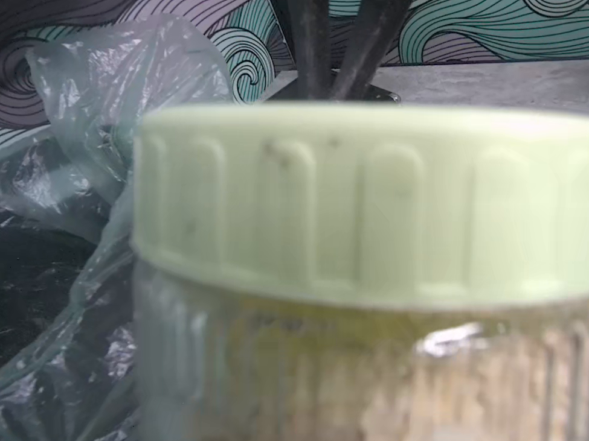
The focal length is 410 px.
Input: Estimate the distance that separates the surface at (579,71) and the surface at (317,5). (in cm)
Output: The distance separating the surface at (579,71) and the surface at (317,5) is roughly 56.0 cm.
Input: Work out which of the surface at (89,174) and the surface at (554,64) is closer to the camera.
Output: Of the surface at (89,174) and the surface at (554,64), the shallower in depth is the surface at (89,174).
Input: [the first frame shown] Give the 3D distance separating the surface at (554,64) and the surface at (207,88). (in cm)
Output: The surface at (207,88) lies at a distance from the surface at (554,64) of about 51.9 cm.
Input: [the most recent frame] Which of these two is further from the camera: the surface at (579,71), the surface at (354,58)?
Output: Given the surface at (579,71) and the surface at (354,58), the farther one from the lens is the surface at (579,71).
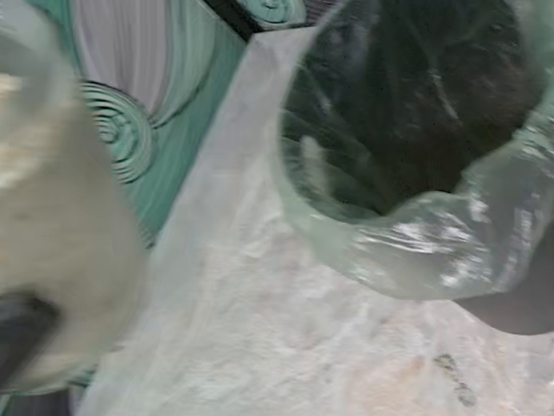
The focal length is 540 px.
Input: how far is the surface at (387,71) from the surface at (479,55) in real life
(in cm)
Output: The vector from the surface at (479,55) to the surface at (387,71) has a length of 7.9 cm.
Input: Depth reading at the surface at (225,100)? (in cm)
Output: Looking through the camera, the surface at (225,100) is about 88.2 cm away.
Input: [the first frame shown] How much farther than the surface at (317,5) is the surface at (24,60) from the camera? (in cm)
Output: Compared with the surface at (317,5), the surface at (24,60) is farther from the lens by 40.9 cm.
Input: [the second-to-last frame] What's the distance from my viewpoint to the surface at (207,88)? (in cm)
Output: The camera sees the surface at (207,88) at a depth of 26.2 cm.
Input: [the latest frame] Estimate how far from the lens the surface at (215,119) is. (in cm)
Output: Measured from the camera, the surface at (215,119) is 87.4 cm away.
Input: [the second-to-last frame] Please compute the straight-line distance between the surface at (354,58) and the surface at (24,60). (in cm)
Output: The distance of the surface at (354,58) from the surface at (24,60) is about 52.2 cm.
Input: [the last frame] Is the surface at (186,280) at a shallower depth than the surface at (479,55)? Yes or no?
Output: no
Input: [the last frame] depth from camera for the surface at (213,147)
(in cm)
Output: Looking through the camera, the surface at (213,147) is about 84.4 cm away.
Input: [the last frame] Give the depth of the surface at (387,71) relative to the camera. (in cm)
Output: The photo places the surface at (387,71) at a depth of 42.9 cm.
